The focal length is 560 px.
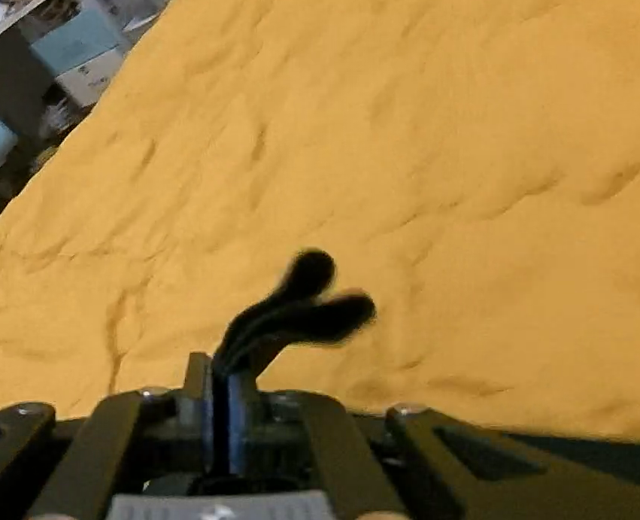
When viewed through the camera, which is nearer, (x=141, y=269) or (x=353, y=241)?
(x=353, y=241)

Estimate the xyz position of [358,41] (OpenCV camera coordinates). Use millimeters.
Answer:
(65, -323, 793)

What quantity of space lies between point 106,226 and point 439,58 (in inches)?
20.00

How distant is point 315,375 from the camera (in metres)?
0.466

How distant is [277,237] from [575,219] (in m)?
0.307

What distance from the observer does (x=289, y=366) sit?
1.584 feet

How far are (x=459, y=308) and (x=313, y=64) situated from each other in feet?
1.641

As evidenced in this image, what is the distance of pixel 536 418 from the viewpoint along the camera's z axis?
0.360 metres

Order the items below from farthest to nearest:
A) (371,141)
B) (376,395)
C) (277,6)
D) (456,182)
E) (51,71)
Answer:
(51,71) > (277,6) > (371,141) > (456,182) > (376,395)

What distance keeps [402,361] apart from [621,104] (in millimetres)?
327

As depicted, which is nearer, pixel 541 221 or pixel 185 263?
pixel 541 221

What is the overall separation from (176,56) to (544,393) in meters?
0.865

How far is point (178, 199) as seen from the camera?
2.404 feet

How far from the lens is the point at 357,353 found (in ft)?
1.521

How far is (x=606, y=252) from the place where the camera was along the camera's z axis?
40.4 centimetres

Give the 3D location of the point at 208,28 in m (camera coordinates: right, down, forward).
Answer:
(-0.200, -0.437, 0.986)

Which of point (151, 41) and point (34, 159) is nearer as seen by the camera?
point (151, 41)

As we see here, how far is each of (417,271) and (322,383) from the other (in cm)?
12.7

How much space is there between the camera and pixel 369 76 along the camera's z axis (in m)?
0.724

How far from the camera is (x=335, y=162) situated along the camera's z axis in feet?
2.098

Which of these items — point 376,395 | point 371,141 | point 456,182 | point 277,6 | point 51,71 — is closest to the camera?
point 376,395

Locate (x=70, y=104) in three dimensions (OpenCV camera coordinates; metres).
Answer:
(-1.100, -0.699, 2.262)

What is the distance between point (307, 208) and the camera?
0.609 m
